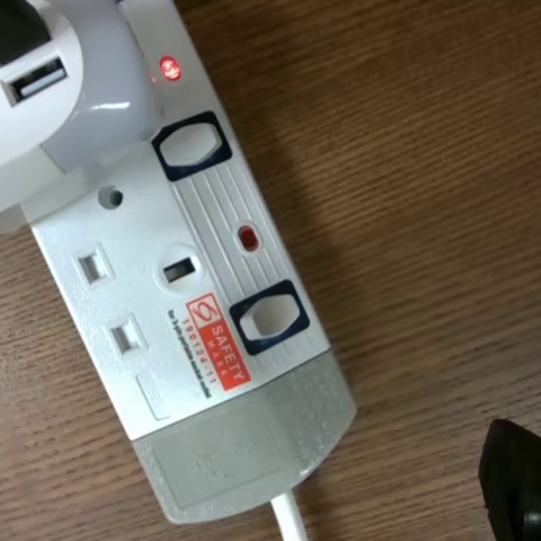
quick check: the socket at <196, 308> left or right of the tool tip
Left for the socket at <196, 308>.

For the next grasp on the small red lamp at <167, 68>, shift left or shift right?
The small red lamp at <167, 68>? left.

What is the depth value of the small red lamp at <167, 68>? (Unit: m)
It's about 0.147 m away.

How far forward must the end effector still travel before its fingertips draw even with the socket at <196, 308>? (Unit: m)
Close to 0.056 m.

